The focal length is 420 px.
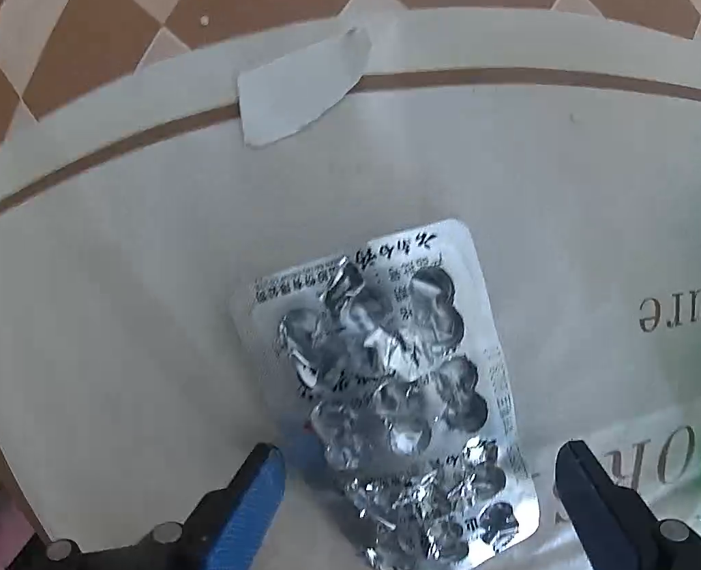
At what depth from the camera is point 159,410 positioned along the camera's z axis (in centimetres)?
10.2

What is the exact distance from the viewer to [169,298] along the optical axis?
0.097 meters

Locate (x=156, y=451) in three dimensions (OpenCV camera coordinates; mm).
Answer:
(-57, 45, 103)

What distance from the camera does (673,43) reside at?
0.295 feet

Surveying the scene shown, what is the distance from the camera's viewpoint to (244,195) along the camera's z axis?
0.310 feet

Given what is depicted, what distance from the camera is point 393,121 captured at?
9.4cm

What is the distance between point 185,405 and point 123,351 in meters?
0.022

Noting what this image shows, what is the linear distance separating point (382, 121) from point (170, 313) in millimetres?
69

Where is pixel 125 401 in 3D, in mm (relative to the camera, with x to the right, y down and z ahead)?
(-63, 29, 100)

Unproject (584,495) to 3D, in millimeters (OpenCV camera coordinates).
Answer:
(51, 47, 74)

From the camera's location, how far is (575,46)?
91 millimetres

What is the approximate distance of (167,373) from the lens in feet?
0.329

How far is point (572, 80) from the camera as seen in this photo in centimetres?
9.3

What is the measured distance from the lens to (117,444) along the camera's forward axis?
102 millimetres
